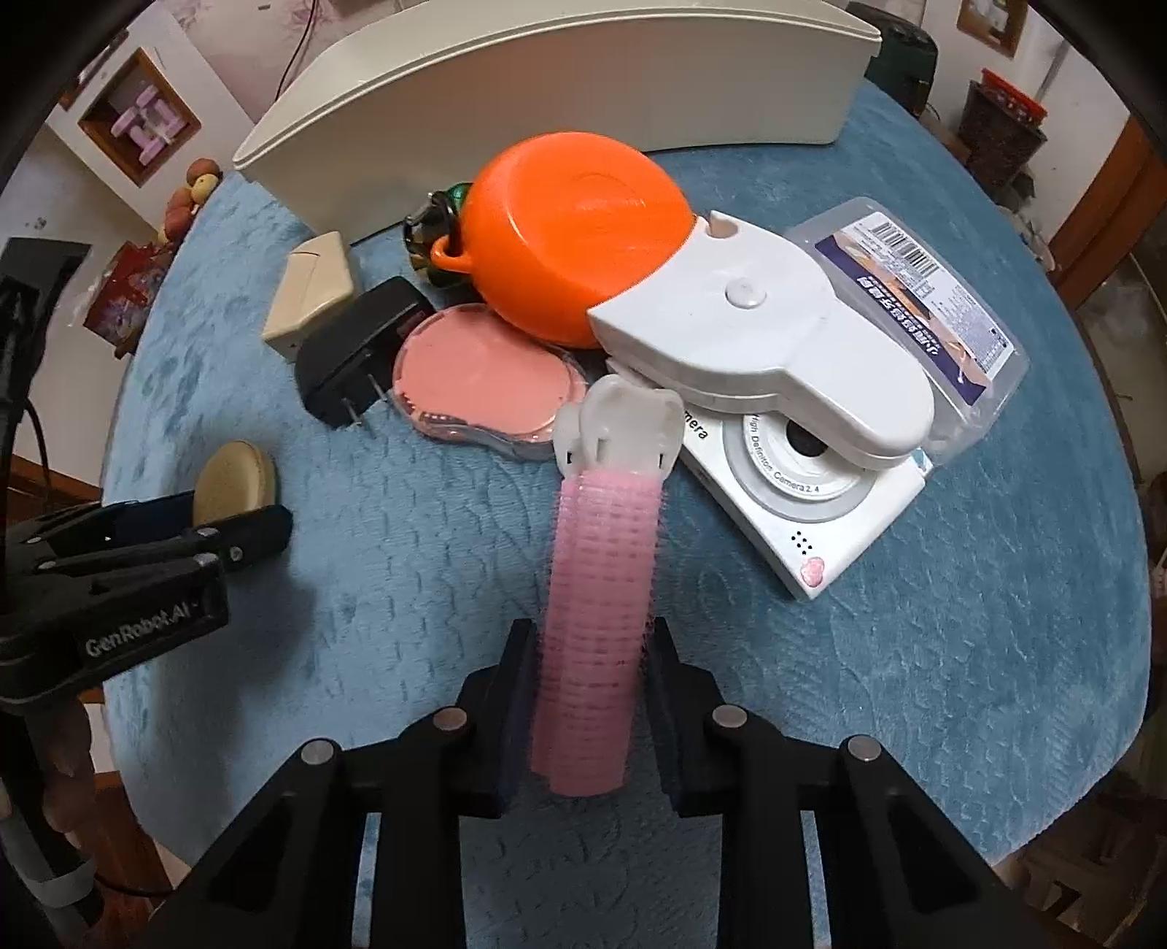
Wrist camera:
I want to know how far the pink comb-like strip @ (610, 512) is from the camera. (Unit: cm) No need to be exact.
Roughly 10 centimeters from the viewpoint.
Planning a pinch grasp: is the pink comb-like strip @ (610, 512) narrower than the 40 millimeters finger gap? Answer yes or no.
yes
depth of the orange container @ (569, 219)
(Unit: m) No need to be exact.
Its depth is about 0.10 meters.
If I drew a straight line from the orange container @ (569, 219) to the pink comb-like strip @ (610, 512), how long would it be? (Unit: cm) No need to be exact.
It comes to 8 centimeters.
